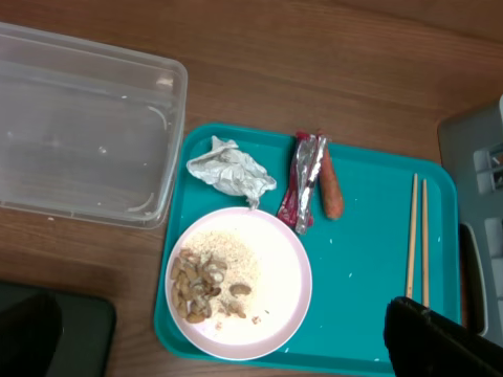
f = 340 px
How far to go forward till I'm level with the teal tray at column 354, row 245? ~32.4 centimeters
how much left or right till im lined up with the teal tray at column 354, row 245 right 18.3 centimeters
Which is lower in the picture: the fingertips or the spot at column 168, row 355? the spot at column 168, row 355
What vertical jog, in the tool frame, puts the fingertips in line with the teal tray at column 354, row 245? down 20.8 centimeters
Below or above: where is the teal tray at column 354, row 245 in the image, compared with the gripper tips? above
